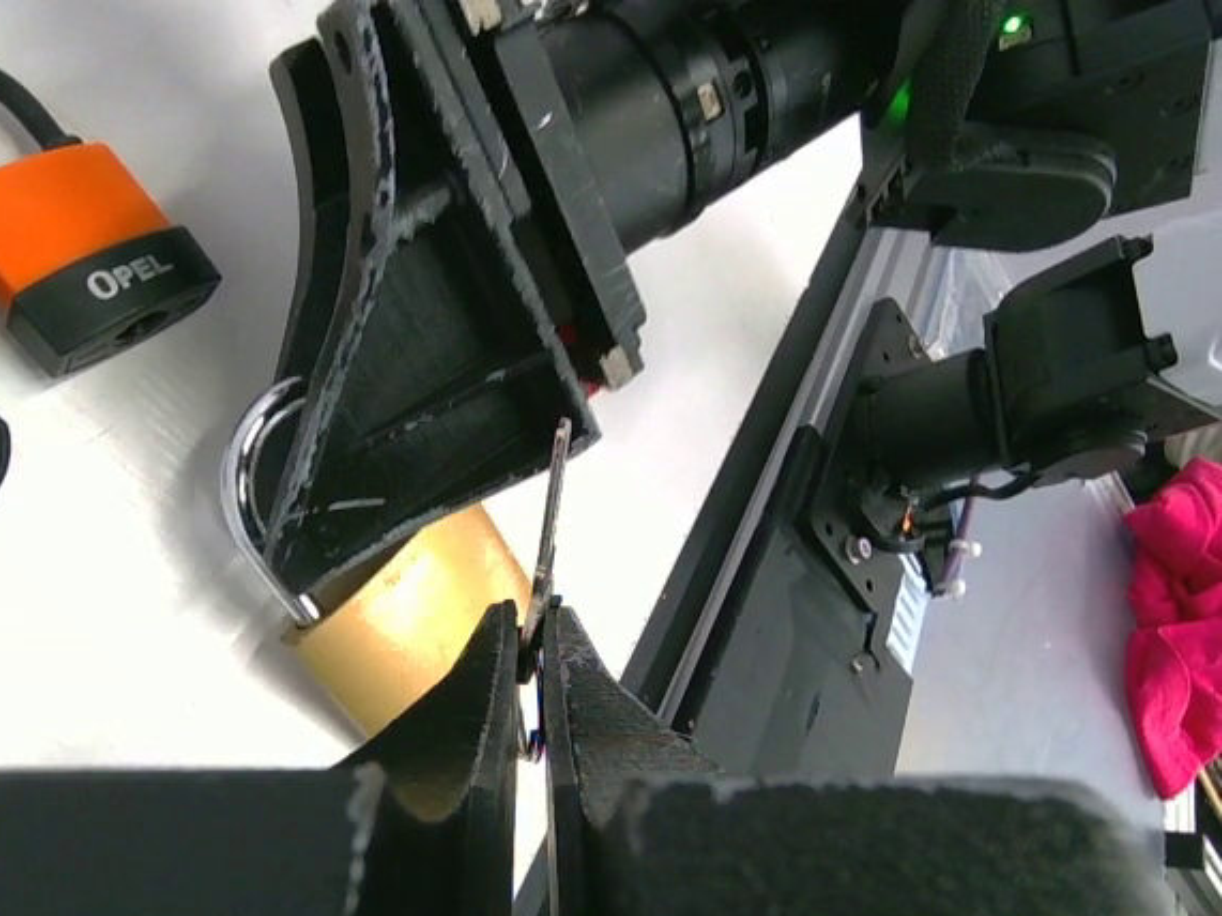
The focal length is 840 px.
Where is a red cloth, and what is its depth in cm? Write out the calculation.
Location: (1175, 576)
Edges: (1173, 480), (1173, 795)
Size in pixels = 795 − 480 = 315 px
Physical size ≈ 26.9 cm
Depth = focal length × physical size / size in pixels = 840 × 26.9 / 315 = 71.7 cm
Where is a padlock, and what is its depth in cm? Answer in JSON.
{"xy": [88, 268], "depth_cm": 18.4}
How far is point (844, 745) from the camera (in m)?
0.378
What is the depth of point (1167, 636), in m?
0.667
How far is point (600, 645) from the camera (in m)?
0.299
